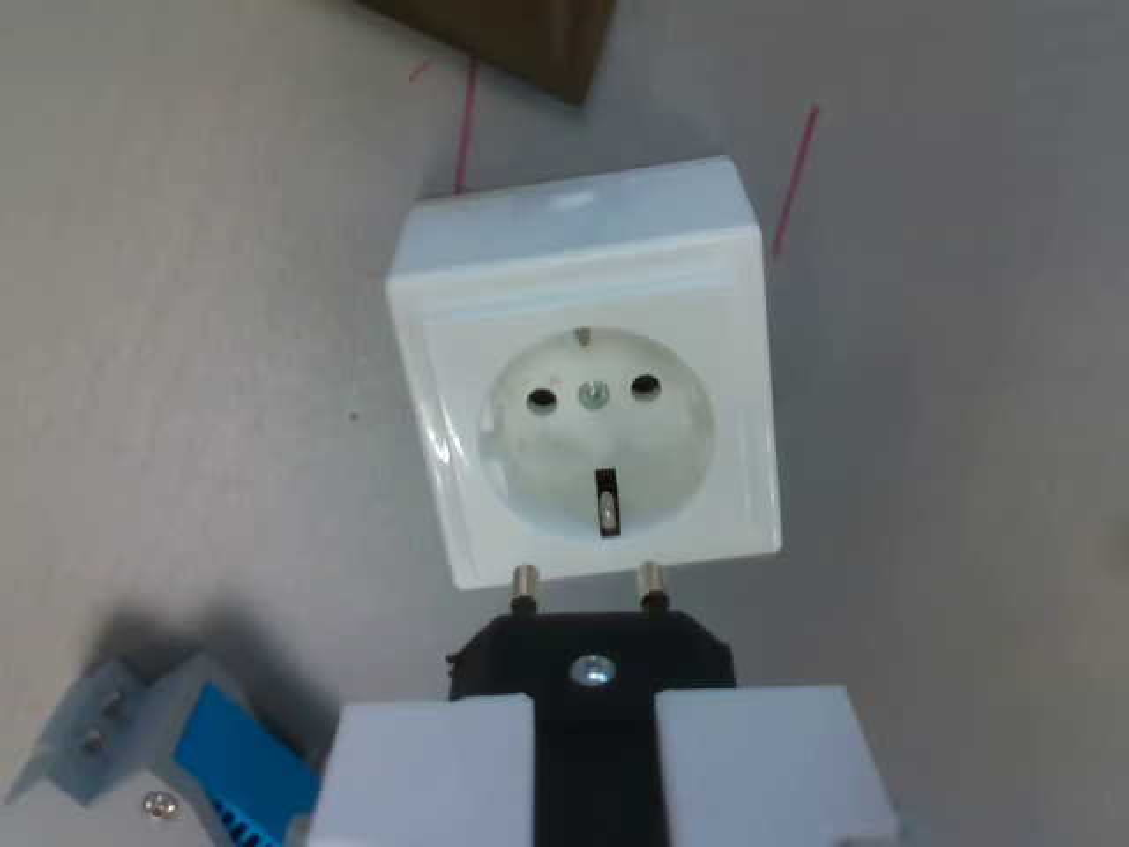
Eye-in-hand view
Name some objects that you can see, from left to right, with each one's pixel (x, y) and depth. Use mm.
1. blue and gray connector: [179, 759], 233 mm
2. brown block: [554, 46], 185 mm
3. white power socket: [586, 360], 189 mm

